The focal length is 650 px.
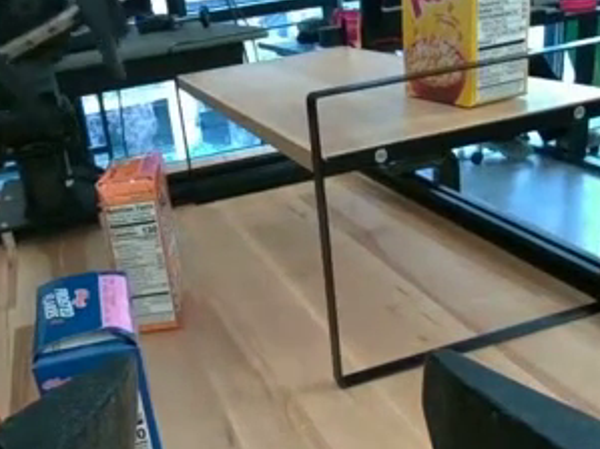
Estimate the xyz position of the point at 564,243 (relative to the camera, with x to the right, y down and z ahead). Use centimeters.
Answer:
(20.5, 1.6, 53.6)

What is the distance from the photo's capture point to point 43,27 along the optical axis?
18.53 inches

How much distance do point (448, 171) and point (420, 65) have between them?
293mm

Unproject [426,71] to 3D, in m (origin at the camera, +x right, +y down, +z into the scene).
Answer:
(0.080, -0.099, 0.443)

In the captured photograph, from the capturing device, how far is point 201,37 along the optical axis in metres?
1.194

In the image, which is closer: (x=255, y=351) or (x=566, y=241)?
(x=255, y=351)

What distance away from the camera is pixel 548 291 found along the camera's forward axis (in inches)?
19.90

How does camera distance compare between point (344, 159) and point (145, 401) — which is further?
point (344, 159)

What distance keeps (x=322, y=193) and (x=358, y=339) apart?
0.461 ft

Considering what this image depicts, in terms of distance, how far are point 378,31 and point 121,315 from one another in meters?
2.294

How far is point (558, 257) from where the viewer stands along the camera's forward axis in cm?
52.3

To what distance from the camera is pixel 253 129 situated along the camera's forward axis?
1.521ft

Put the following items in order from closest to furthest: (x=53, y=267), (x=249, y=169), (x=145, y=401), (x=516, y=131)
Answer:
1. (x=145, y=401)
2. (x=516, y=131)
3. (x=53, y=267)
4. (x=249, y=169)

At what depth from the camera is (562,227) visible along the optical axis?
2.716 metres

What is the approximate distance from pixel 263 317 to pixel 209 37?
805mm

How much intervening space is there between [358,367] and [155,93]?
87.1 centimetres

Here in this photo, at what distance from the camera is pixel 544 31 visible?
2.854m

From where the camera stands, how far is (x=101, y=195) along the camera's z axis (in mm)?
451

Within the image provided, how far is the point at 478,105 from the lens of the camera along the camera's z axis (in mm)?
421

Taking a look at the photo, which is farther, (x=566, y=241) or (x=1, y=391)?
(x=566, y=241)

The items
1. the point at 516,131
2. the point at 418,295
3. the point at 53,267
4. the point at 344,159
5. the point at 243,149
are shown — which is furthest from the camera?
the point at 243,149

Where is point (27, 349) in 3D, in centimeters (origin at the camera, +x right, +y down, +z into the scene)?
(-21.2, 9.7, 48.2)

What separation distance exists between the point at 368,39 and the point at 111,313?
2.326 metres
